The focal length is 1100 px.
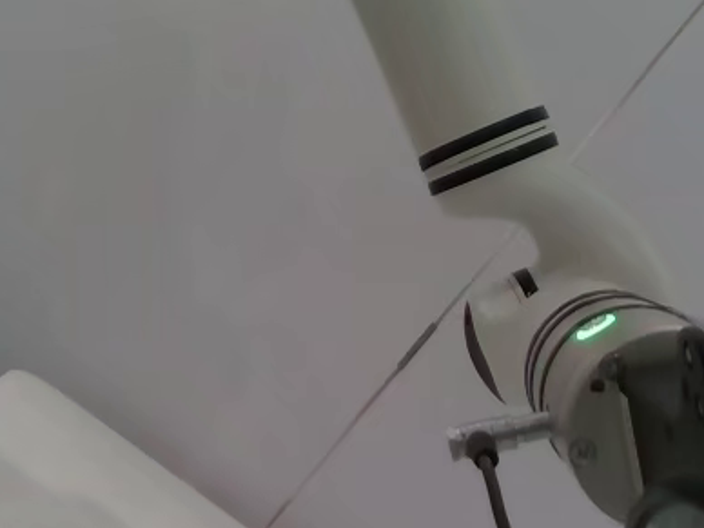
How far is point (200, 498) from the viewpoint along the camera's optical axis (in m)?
0.744

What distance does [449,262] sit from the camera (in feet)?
2.449

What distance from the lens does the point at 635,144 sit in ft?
2.443

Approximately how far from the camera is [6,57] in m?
0.724

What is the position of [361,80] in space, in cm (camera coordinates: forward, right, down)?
(73.3, 0.7, -12.1)

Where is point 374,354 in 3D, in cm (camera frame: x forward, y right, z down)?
(75.0, 1.5, 6.2)

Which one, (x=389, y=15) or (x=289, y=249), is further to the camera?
(x=289, y=249)

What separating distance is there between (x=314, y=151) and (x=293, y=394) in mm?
165

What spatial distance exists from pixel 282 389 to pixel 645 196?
0.282 meters

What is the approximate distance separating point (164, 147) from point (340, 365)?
0.607 ft

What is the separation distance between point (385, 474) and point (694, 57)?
0.355 m

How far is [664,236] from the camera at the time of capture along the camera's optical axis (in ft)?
2.463

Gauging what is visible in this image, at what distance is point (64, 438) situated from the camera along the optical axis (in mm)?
671

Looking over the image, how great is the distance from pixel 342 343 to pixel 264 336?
2.08 inches

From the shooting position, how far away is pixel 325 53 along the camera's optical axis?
73.1 centimetres

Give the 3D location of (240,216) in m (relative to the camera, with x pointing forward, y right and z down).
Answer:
(0.738, -0.074, -0.031)

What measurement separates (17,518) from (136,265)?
0.758 ft

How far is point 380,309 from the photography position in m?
0.748

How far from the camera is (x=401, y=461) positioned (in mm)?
757

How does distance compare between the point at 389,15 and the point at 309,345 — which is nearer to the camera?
the point at 389,15
